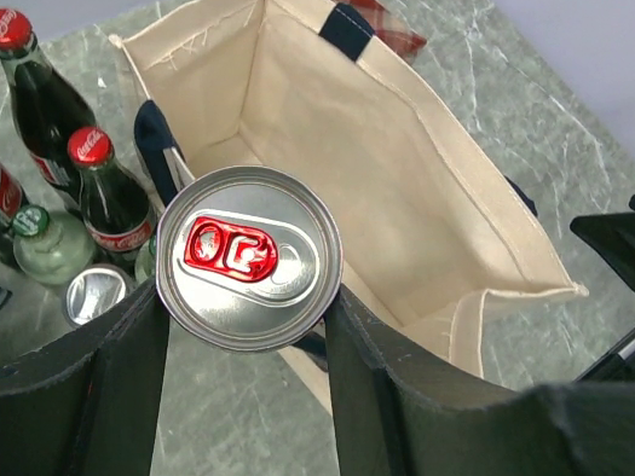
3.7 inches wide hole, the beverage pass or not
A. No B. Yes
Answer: B
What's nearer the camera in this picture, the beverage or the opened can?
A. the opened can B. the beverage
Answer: B
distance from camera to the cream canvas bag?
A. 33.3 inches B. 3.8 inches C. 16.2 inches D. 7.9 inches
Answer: C
